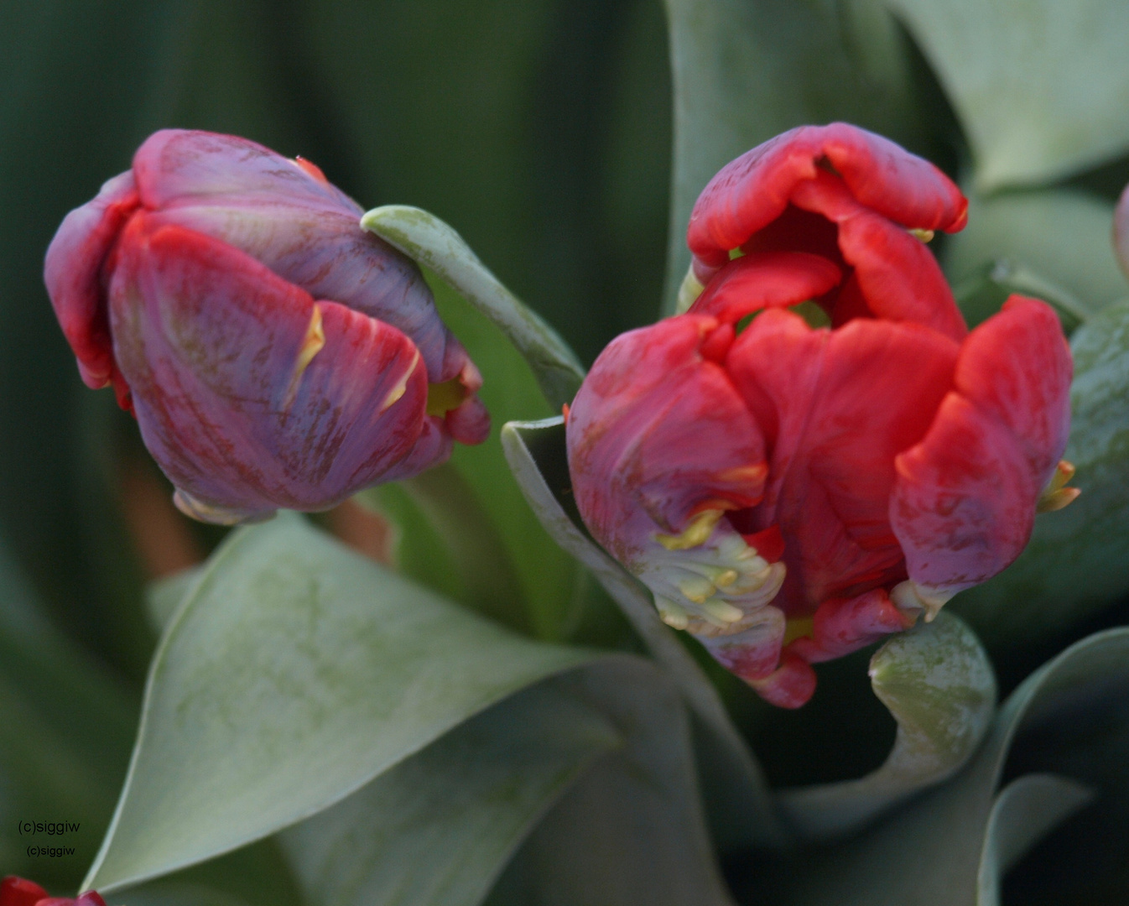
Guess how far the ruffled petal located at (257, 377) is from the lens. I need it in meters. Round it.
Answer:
0.23 m
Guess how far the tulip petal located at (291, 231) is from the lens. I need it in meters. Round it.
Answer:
0.23 m
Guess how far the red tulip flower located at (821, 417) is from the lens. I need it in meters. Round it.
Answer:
0.21 m
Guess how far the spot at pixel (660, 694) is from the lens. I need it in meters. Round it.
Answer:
0.31 m
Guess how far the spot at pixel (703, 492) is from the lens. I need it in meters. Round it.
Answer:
0.22 m
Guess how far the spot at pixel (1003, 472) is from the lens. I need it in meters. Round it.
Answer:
0.22 m
